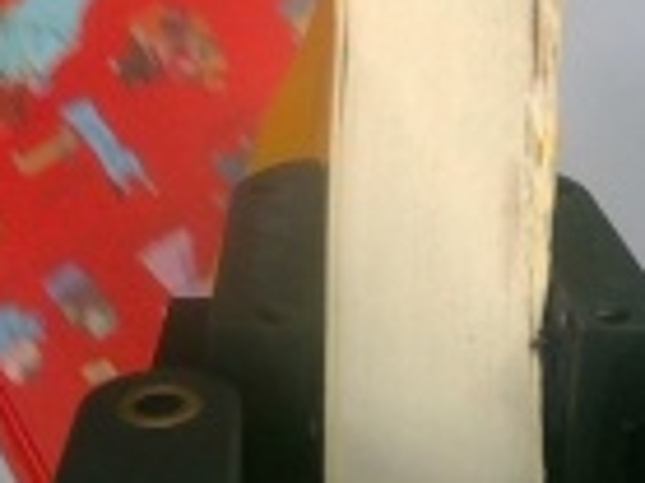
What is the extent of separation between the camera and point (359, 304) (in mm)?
73

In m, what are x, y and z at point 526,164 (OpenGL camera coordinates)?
(0.015, 0.006, -0.072)

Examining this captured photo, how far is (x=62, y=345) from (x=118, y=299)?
0.067 ft

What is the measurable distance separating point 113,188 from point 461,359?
0.786 feet

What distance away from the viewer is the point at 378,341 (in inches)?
2.89

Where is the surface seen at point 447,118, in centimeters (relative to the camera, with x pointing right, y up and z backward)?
(0.9, 0.9, -7.2)

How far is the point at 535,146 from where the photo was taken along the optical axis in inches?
2.85

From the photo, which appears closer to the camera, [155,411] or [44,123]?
[155,411]

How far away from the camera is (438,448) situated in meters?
0.073

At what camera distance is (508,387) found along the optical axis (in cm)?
7.3

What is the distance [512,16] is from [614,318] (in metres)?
0.025

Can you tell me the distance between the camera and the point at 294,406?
0.260 ft

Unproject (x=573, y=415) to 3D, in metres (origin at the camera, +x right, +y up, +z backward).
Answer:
(0.019, -0.013, -0.079)

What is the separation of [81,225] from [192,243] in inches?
1.34

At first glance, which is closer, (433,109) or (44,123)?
(433,109)

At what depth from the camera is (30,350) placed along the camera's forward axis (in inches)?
11.50

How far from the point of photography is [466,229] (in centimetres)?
7.3

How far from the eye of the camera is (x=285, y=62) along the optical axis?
1.005ft

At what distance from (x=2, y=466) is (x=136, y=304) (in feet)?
0.201
